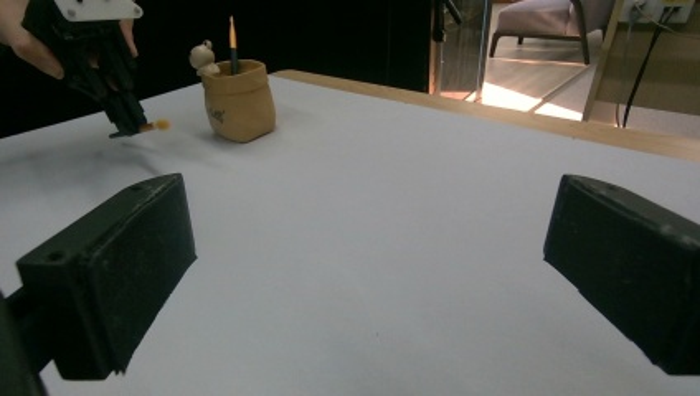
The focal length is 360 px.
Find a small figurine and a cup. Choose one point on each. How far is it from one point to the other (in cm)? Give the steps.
Small figurine: pixel (202, 63), depth ~ 39.1 cm
Cup: pixel (240, 103), depth ~ 38.7 cm
Offset across the image ~ 6.2 cm
Depth offset = 39.1 - 38.7 = 0.4 cm
Distance = sqrt(offset across the image**2 + depth offset**2) = sqrt(6.2**2 + 0.4**2) = 6.2 cm
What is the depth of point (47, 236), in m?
0.290
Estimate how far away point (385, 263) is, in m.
0.228
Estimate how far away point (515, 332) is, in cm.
17.7
